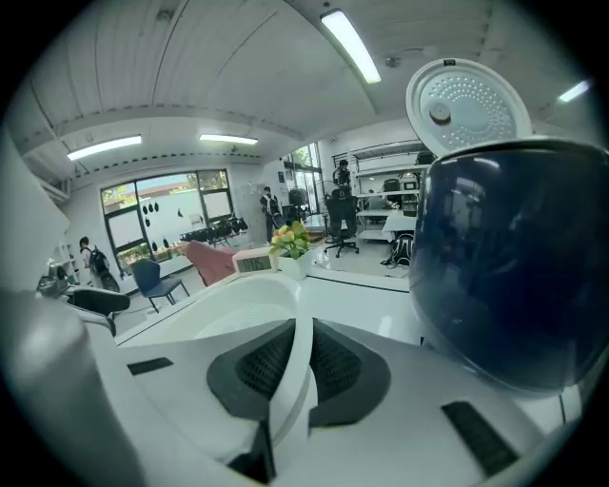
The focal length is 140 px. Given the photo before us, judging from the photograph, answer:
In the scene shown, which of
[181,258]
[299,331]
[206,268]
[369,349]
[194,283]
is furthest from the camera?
[181,258]

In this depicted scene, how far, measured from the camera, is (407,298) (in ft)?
0.747

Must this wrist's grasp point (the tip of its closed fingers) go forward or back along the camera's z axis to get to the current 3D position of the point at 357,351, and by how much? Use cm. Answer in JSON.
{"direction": "back", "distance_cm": 4.4}

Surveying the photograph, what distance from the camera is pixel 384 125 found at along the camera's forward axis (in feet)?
10.833

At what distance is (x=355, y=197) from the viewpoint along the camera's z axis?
2.217 meters

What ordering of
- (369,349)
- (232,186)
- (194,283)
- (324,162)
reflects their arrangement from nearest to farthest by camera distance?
(369,349) < (194,283) < (232,186) < (324,162)

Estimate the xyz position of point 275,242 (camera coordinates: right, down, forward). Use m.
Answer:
(-0.075, -0.015, 0.352)

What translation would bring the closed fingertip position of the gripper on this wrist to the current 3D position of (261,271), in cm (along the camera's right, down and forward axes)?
(-12.6, 1.8, 31.0)

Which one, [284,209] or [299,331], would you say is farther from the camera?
[284,209]

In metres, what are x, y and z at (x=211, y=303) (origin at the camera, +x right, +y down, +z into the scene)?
(-0.124, 0.074, 0.163)

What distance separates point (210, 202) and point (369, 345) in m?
4.469

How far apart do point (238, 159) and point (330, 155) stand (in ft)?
10.903

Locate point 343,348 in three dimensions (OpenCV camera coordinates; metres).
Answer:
(0.022, 0.056, 0.069)

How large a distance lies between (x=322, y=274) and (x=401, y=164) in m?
4.570

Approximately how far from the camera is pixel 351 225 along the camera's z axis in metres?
2.320

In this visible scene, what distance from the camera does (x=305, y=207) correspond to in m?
5.370

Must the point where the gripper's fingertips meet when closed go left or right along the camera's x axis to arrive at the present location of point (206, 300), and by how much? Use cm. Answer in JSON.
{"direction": "left", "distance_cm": 12.3}

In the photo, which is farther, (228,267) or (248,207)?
(248,207)

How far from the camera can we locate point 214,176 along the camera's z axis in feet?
11.055

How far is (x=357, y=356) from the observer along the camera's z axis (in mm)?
60

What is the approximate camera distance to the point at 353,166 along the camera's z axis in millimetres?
2730

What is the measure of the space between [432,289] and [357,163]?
345.8 cm

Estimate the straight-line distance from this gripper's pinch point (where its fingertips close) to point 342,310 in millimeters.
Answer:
151

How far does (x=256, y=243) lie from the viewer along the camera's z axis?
3893mm

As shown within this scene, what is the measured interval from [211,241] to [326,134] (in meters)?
3.524

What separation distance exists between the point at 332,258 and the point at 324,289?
7.176 feet

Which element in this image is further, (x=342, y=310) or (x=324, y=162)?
(x=324, y=162)
